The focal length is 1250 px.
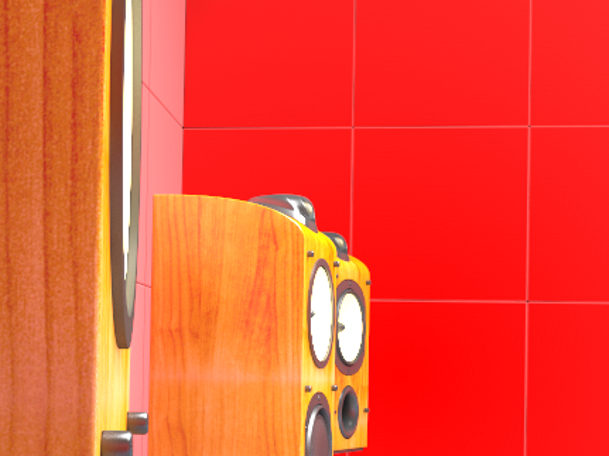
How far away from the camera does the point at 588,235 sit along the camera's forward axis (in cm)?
359

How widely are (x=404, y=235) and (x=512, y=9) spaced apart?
2.33ft

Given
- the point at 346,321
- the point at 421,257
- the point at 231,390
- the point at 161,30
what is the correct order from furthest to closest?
the point at 421,257 → the point at 161,30 → the point at 346,321 → the point at 231,390

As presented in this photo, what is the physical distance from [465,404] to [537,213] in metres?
0.58

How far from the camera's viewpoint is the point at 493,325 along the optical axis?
3576 millimetres

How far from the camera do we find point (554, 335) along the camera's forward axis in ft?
11.7

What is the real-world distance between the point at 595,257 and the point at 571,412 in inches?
17.4

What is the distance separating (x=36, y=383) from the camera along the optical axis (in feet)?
1.06

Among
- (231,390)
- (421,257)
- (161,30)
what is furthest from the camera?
(421,257)

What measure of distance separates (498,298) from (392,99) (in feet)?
2.13

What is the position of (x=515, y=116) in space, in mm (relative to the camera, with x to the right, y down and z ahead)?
(596, -314, 3641)

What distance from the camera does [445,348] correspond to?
3.58m

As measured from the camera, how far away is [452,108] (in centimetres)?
366

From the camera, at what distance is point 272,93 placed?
3.71m

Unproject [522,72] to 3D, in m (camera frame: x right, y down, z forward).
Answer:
(0.62, -0.44, 3.65)

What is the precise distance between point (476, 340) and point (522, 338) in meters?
0.13

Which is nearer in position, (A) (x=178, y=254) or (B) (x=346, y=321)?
(A) (x=178, y=254)

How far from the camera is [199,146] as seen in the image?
3703 millimetres

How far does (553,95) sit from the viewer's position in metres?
3.64

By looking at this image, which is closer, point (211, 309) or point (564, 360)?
point (211, 309)

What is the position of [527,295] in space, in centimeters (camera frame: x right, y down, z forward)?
(63, 19, 358)

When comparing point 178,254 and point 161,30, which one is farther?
point 161,30

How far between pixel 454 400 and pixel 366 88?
3.06 feet
